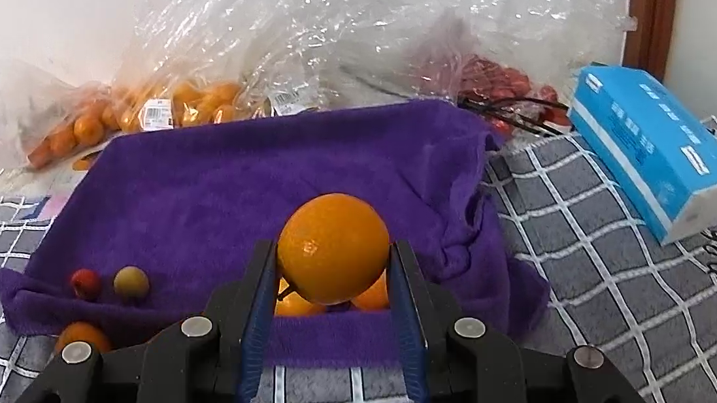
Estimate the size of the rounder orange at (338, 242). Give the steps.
True size ≈ 3.1 cm
Endpoints: (292, 286), (374, 210)
Apparent size = sqrt((374 - 292)^2 + (286 - 210)^2) = 112 px
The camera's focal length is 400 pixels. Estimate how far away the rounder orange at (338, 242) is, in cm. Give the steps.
Distance from the camera = focal length * true size / apparent size = 400 * 3.1 / 112 = 11.1 cm
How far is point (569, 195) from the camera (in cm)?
26.4
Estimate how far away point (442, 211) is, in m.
0.27
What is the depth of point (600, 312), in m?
0.18
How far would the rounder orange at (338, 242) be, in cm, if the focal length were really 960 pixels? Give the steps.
Distance from the camera = focal length * true size / apparent size = 960 * 3.1 / 112 = 26.6 cm
